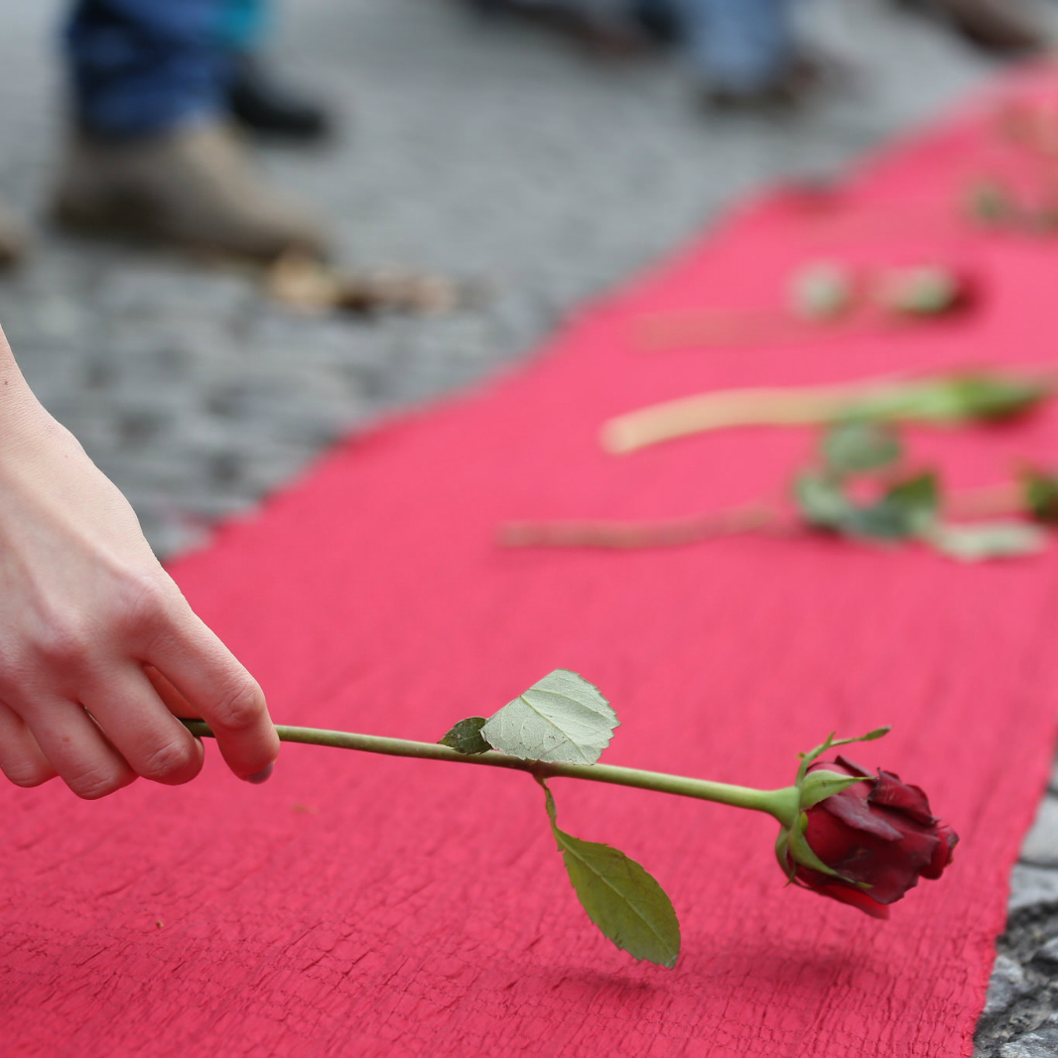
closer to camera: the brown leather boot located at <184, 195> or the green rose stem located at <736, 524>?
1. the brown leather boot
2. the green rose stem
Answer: 2
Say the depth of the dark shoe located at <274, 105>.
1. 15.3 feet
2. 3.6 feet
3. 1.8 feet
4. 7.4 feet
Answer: 4
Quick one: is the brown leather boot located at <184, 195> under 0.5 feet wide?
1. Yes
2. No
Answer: 1
